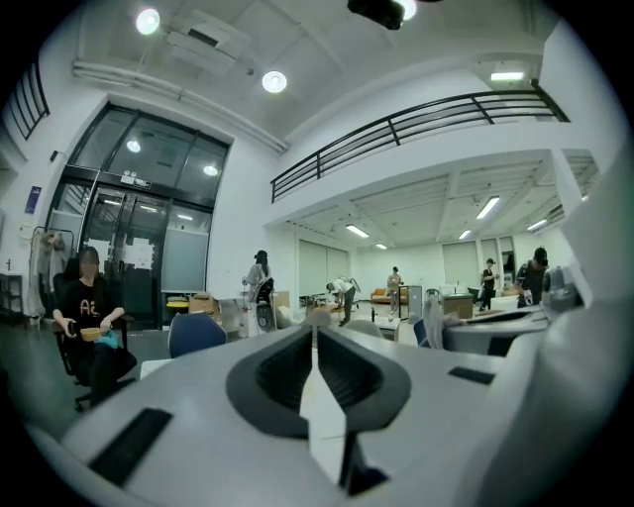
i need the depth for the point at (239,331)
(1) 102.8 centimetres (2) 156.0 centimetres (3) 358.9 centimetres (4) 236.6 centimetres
4

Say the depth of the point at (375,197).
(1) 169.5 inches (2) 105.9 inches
2

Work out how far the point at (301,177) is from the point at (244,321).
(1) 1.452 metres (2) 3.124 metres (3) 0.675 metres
2

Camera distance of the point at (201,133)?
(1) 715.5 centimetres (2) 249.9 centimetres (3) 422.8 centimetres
2

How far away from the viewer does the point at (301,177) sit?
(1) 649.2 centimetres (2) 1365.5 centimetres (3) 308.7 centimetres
3

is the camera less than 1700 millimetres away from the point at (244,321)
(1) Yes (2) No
2

